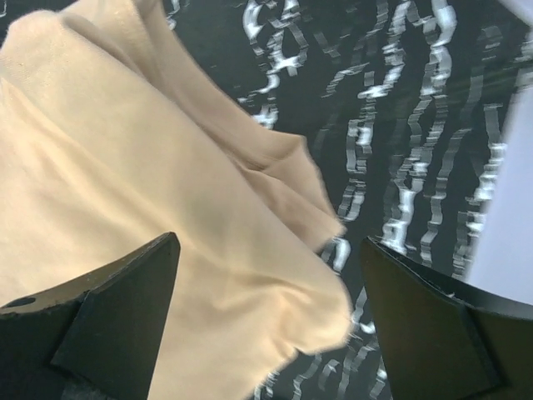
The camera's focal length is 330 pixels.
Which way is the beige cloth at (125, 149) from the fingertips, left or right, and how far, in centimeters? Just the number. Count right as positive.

-6.1

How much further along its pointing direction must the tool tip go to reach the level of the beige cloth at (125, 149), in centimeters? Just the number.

2.8

